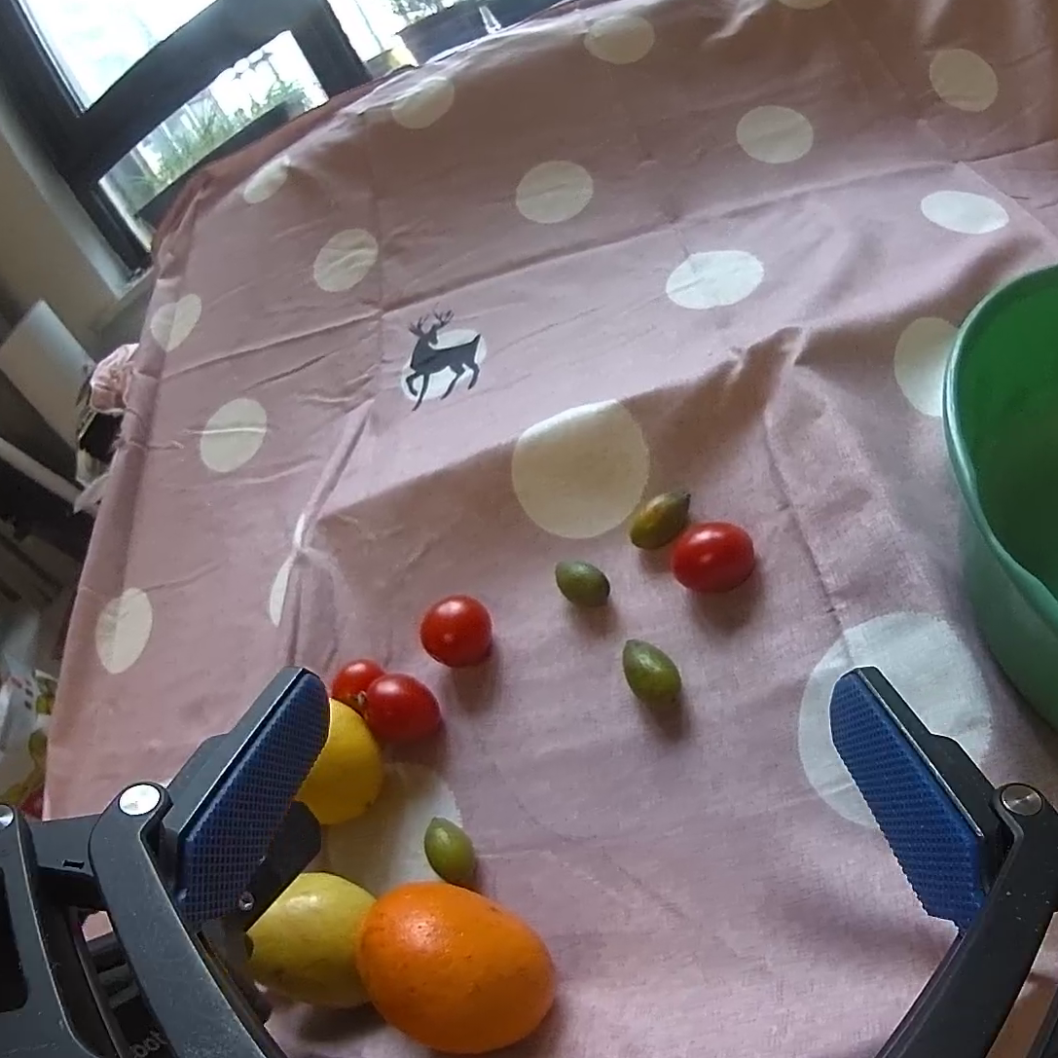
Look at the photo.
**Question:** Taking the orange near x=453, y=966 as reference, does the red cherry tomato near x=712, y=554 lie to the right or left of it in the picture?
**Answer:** Right.

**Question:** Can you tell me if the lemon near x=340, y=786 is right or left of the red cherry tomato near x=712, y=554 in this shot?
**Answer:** Left.

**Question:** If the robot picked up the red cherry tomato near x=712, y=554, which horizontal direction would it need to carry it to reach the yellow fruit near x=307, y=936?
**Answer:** Left.

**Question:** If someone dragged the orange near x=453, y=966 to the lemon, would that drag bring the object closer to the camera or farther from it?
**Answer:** Farther.

